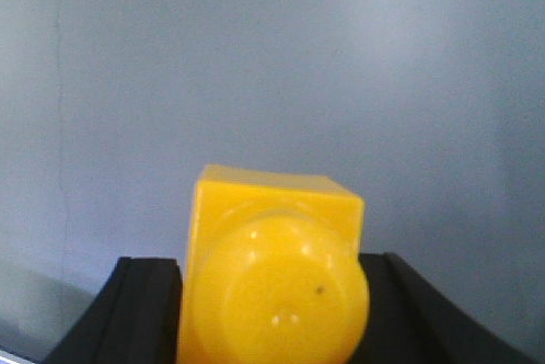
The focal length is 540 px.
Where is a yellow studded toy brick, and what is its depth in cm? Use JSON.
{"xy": [275, 303], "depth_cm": 9.7}
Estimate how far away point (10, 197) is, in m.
1.060
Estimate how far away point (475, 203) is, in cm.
116.4
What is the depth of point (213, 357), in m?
0.105
